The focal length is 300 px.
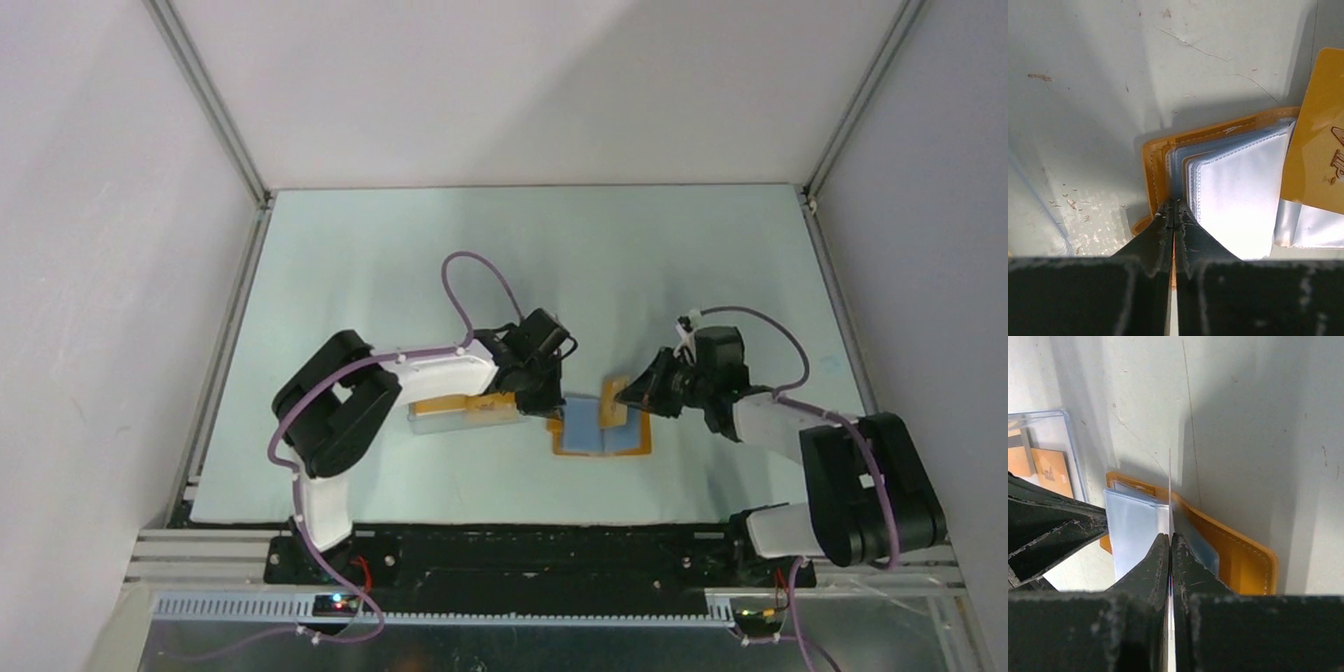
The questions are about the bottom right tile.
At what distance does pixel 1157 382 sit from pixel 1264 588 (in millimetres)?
124

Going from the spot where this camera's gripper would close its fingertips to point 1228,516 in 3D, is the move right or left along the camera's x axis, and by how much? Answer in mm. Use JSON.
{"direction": "right", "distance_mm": 30}

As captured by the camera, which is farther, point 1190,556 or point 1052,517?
point 1052,517

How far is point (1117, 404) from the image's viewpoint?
200 millimetres

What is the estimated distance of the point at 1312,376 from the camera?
0.110 m

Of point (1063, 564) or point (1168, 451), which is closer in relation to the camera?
point (1168, 451)

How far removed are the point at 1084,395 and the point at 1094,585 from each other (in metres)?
0.198

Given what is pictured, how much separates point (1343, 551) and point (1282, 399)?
6.5cm

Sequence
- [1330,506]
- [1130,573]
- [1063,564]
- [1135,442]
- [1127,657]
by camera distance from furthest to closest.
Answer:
[1063,564]
[1135,442]
[1330,506]
[1130,573]
[1127,657]

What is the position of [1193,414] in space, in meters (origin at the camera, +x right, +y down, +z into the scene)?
(0.009, -0.046, 0.156)

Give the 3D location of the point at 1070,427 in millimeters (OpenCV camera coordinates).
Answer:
(-92, -66, 261)

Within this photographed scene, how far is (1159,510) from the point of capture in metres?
0.182

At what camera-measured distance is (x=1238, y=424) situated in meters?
0.138

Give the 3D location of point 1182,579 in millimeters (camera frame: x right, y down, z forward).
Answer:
(2, 22, 89)

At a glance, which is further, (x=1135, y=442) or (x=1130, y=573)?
(x=1135, y=442)

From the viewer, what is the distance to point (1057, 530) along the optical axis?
8.29 inches

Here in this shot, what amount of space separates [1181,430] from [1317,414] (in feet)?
0.240

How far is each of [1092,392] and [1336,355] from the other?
0.545ft

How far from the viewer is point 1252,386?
0.128 metres

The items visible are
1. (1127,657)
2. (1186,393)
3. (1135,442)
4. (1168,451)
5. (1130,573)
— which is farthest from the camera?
(1135,442)

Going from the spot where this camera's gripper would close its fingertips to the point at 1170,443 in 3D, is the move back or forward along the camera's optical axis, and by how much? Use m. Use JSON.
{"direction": "forward", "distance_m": 0.025}

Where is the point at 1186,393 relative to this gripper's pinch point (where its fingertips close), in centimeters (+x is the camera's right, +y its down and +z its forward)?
(0.8, -7.5, 0.6)

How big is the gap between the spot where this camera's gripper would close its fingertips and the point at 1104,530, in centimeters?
9.4

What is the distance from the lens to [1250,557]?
0.495 ft

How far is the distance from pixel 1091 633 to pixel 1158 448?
159 mm

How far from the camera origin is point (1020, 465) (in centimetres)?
35.5

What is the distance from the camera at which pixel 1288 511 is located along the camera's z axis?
132mm
